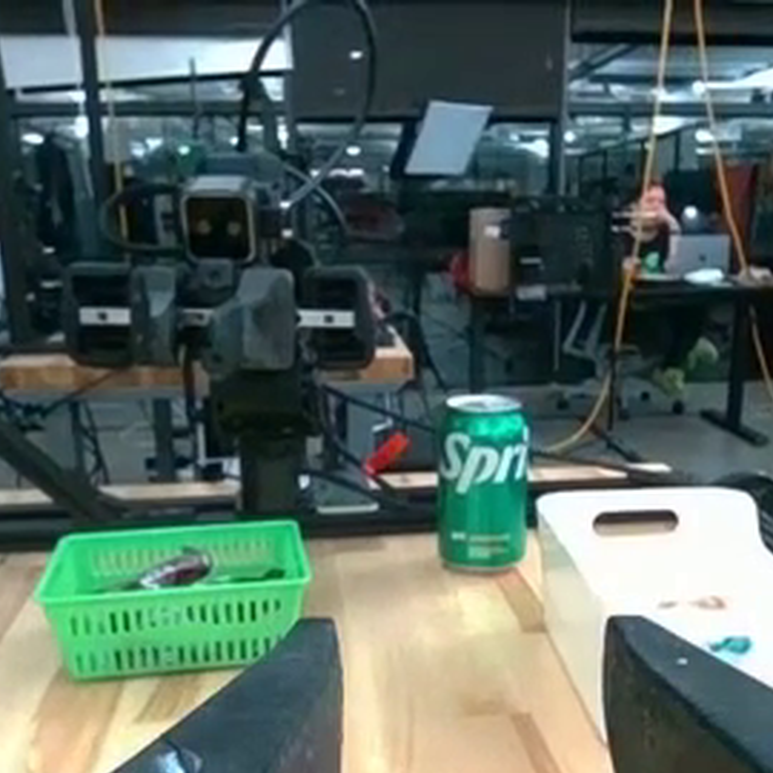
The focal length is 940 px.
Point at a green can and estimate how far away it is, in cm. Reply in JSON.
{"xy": [485, 425], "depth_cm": 64.6}
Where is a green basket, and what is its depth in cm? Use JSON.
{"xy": [213, 625], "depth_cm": 52.7}
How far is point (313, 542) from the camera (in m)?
0.755
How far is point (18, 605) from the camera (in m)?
0.637
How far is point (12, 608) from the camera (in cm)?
63.1
